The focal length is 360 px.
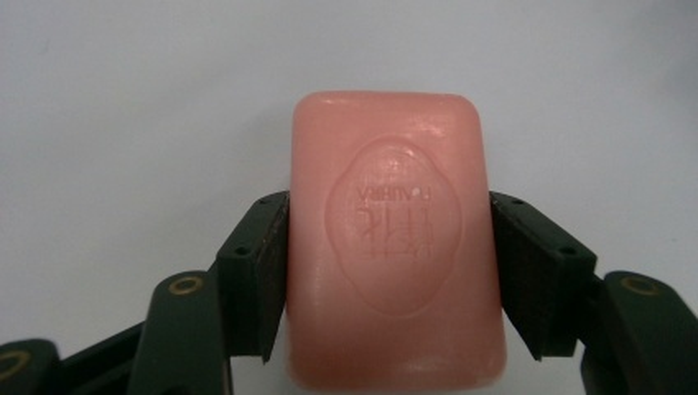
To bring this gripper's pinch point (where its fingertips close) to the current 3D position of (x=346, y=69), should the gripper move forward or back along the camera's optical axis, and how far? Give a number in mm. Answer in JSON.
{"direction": "forward", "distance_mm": 31}

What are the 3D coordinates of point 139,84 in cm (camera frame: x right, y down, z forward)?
(-8.2, -4.4, 13.8)

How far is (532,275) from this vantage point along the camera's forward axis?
7.5cm

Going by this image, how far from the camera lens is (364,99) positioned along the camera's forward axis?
9.3 cm

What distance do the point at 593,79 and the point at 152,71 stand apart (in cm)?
18.0

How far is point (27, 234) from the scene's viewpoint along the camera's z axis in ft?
0.39

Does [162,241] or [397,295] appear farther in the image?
[162,241]

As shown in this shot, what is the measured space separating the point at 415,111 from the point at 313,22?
0.277 feet

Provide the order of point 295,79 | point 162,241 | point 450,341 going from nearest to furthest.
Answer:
point 450,341 → point 162,241 → point 295,79

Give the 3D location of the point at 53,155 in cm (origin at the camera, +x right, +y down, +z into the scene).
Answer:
(-10.7, -1.5, 12.8)

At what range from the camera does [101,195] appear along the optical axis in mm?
124

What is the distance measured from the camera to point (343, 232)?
0.08 meters

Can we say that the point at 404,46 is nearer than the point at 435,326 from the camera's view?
No

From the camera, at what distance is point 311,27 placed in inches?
5.89

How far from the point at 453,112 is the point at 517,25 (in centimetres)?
9.4

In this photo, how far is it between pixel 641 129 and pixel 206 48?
0.18 m

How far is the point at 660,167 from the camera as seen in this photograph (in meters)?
0.14

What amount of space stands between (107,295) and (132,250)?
1.5 centimetres

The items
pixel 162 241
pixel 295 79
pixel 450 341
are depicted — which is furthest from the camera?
pixel 295 79

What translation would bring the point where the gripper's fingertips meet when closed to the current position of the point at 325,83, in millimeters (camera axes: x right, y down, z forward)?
(-19, -53, 28)

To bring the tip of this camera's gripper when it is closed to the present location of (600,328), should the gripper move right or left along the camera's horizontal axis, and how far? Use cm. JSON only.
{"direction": "right", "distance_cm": 3.6}

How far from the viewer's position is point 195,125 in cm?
13.4

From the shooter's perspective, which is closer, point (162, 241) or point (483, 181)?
point (483, 181)

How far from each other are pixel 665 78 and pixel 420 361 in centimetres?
16.4

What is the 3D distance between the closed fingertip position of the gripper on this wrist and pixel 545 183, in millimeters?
68

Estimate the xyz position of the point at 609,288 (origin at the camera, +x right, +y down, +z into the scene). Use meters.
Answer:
(0.046, 0.016, 0.063)

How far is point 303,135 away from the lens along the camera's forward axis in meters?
0.09
